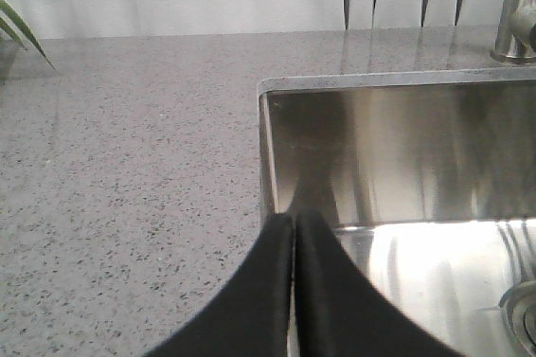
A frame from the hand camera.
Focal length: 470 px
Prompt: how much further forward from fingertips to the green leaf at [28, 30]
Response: Around 362 mm.

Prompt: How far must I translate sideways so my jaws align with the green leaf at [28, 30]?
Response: Left: 245 mm.

